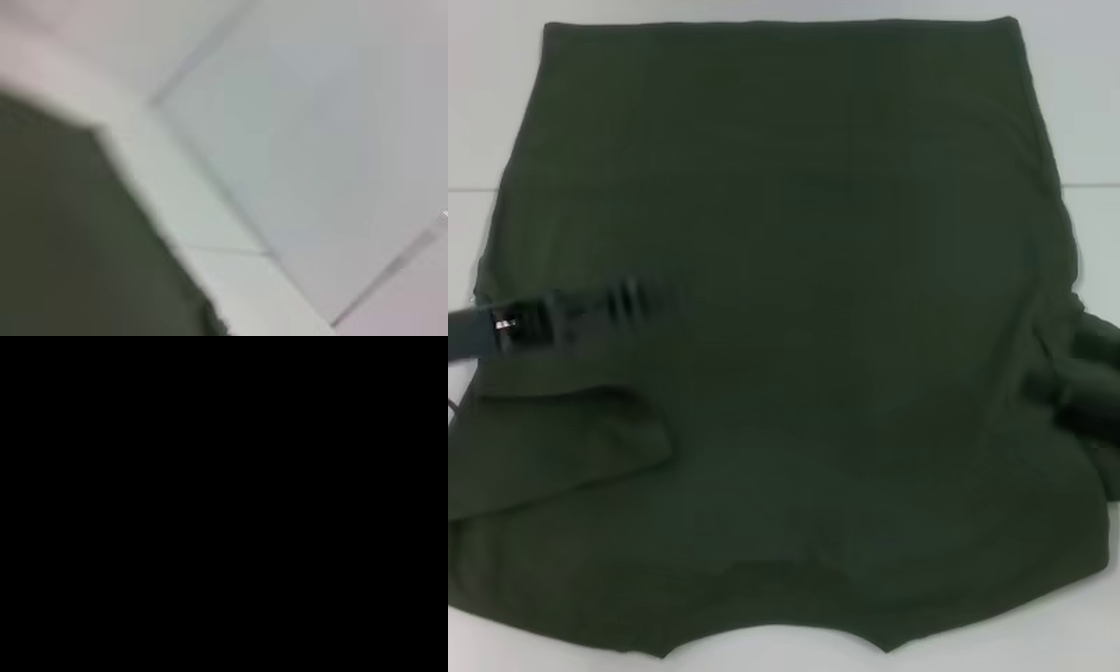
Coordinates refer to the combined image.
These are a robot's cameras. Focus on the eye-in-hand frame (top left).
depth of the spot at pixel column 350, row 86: 893 mm
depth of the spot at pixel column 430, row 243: 796 mm
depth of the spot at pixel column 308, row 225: 887 mm
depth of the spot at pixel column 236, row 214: 884 mm
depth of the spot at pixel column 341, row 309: 849 mm
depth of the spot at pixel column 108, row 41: 841 mm
